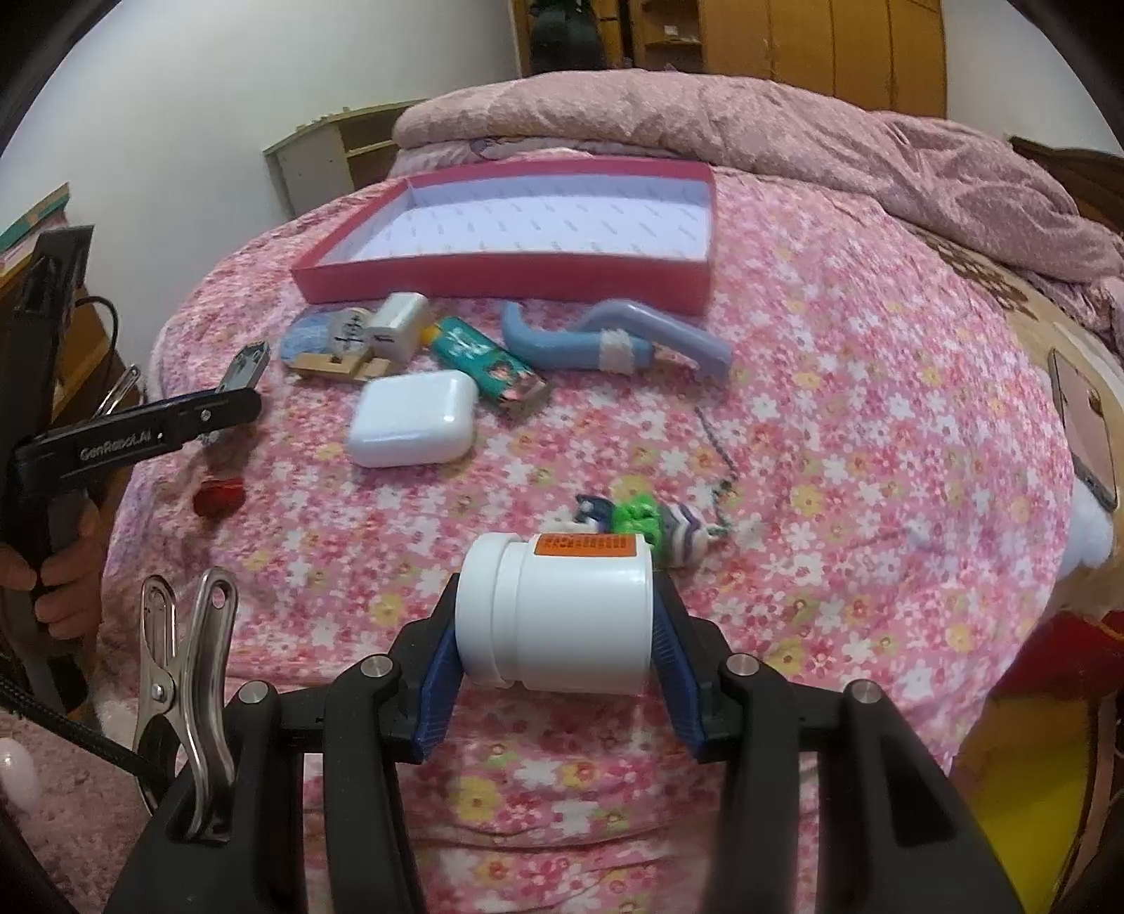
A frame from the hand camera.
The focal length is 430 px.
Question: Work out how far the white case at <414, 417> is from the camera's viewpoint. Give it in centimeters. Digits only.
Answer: 16.2

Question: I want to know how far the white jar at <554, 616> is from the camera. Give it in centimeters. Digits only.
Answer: 8.7

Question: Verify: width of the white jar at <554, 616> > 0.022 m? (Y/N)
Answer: Y

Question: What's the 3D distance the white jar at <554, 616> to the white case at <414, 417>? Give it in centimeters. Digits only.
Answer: 10.7

